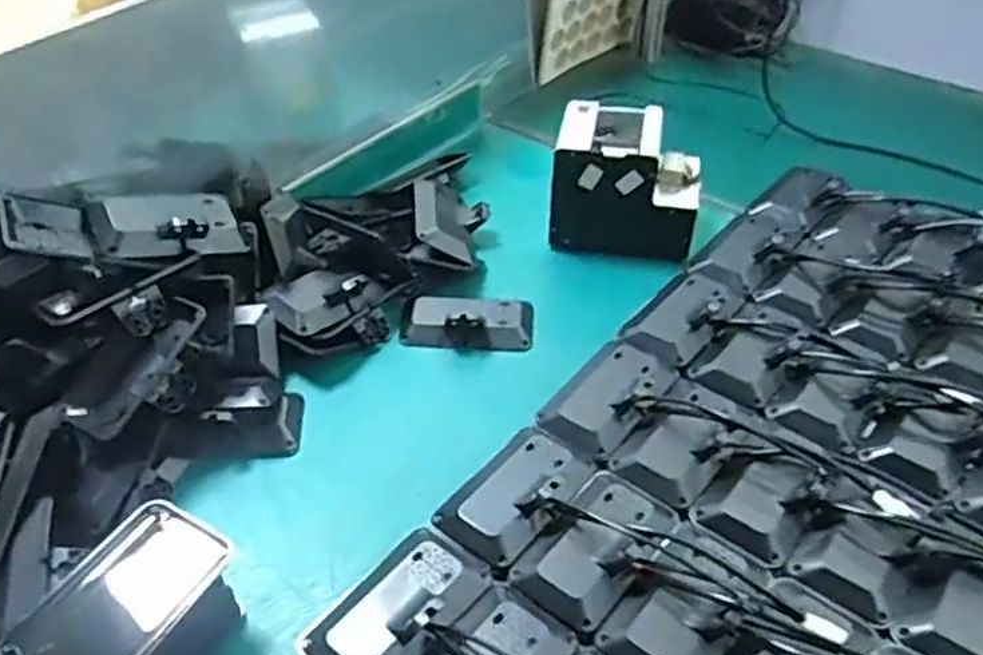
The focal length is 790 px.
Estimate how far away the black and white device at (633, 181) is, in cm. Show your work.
Opposite edges: (622, 105), (622, 257)
Actual size ~ 19.6 cm
Size in the image = 257 - 105 = 152 px
Distance = focal length * actual size / size in the image = 790 * 19.6 / 152 = 101.9 cm
